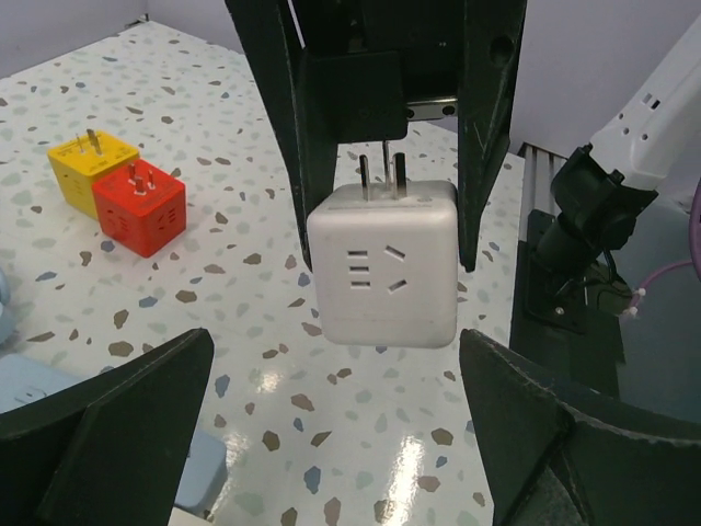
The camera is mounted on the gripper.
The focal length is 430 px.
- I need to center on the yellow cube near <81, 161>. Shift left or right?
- left
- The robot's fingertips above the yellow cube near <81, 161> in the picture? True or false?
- false
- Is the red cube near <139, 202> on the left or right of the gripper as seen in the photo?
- left
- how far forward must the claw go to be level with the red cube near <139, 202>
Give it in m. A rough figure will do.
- 0.22 m
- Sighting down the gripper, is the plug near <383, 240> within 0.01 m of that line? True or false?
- false
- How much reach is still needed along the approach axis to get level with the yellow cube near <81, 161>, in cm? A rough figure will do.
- 26 cm
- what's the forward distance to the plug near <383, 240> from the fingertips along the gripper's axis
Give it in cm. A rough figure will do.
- 3 cm
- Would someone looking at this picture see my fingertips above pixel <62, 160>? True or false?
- false
